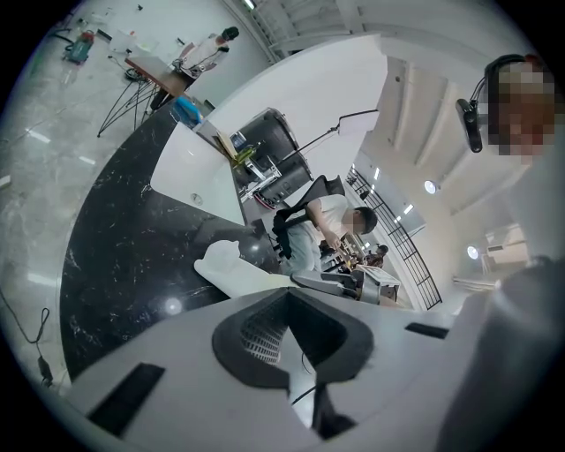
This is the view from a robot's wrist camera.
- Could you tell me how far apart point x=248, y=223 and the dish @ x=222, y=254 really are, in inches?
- Roughly 9.7 inches.
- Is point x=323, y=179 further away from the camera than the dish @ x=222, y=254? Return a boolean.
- true
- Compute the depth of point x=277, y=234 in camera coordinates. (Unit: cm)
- Roughly 121.6 centimetres from the viewpoint.
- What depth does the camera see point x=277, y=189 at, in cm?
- 231.4 centimetres from the camera.
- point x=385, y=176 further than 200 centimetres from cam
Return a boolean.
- true
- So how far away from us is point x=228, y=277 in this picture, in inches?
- Depth: 8.4 inches.
